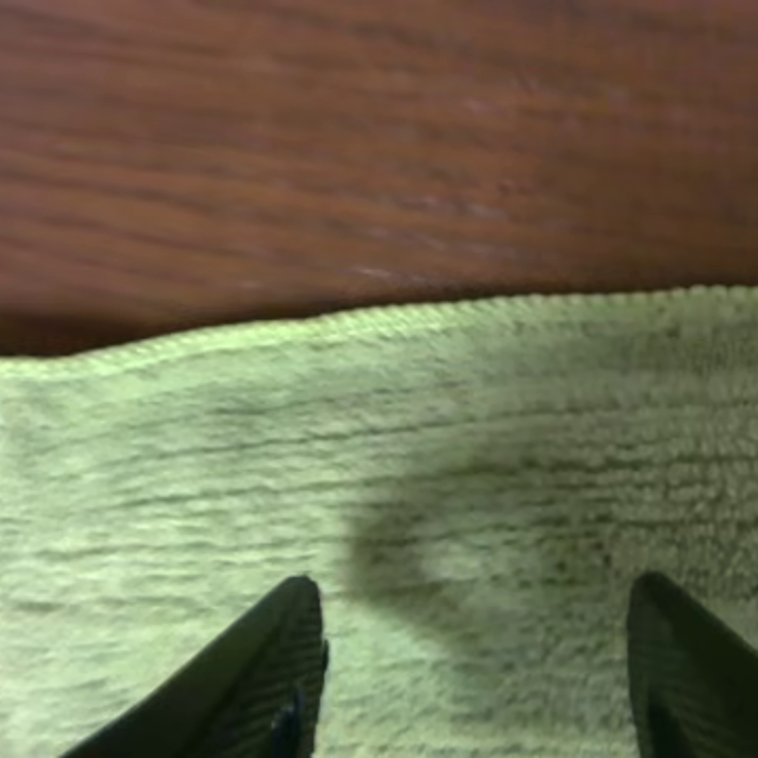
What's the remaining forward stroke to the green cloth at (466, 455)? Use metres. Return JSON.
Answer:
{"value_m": 0.025}
